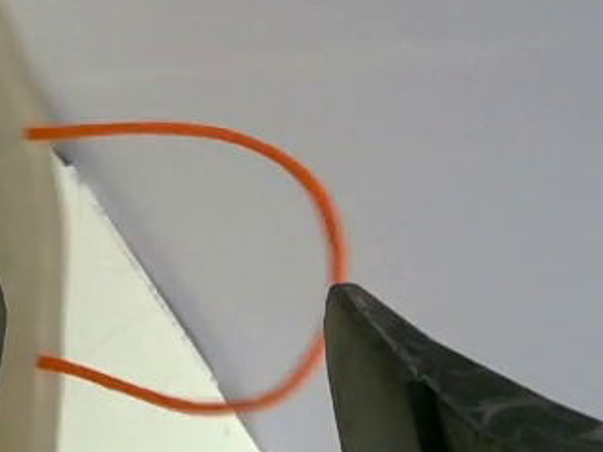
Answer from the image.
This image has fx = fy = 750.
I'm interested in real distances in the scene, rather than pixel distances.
[request] What is the Euclidean distance between the point at [244, 119] and the point at [267, 31]?
[reply] roughly 76 millimetres
[request] Need depth of the point at [267, 31] from the camera.
[reply] roughly 427 millimetres
[request] What's the 3D distance the point at [391, 54] to the point at [244, 77]?
[reply] roughly 97 millimetres
[request] What is the depth value of the point at [244, 119]?
[reply] roughly 488 millimetres
[request] Please verify whether the lens is less than 180 millimetres from the point at [196, 37]. Write 1 for yes and 0 for no.
[reply] 0
[request] Does the gap between the lens and the point at [512, 263] exceed 300 millimetres? Write 1 for yes and 0 for no.
[reply] 1
